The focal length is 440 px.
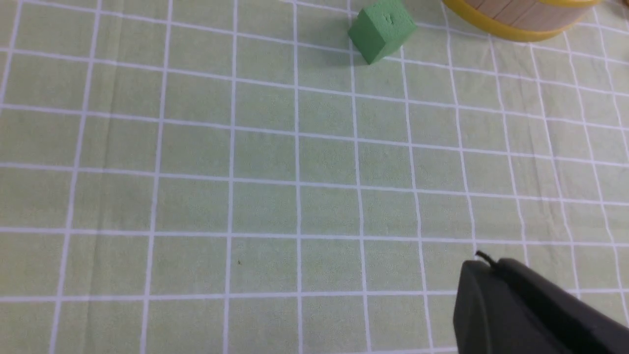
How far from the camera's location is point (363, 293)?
31.0 centimetres

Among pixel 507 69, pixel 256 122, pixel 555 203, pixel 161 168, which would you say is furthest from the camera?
pixel 507 69

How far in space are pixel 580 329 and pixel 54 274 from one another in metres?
0.270

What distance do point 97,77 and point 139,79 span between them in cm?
2.7

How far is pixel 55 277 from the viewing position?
26.0 cm

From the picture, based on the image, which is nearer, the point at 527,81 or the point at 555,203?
the point at 555,203

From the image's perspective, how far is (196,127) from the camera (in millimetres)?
311

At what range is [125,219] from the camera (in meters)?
0.280

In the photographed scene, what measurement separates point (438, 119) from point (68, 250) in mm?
287

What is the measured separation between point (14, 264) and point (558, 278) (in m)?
0.385

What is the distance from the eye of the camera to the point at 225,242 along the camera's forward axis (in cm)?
29.3

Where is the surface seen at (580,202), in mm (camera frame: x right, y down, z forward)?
(230, 17, 391)

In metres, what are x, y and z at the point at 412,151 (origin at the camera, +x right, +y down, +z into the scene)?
(0.076, -0.025, 0.356)

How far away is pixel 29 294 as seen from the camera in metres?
0.253

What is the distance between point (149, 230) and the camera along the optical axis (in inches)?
11.09

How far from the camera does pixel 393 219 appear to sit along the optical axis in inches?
13.12

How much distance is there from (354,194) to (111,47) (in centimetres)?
20.0

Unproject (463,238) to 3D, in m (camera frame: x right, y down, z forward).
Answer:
(0.114, 0.044, 0.346)

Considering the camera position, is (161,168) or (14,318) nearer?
(14,318)

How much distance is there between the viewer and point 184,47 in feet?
1.068

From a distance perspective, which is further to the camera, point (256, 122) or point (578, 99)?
point (578, 99)

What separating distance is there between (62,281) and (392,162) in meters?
0.237

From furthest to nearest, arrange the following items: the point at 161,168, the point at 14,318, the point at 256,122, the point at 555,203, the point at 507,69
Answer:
the point at 507,69
the point at 555,203
the point at 256,122
the point at 161,168
the point at 14,318
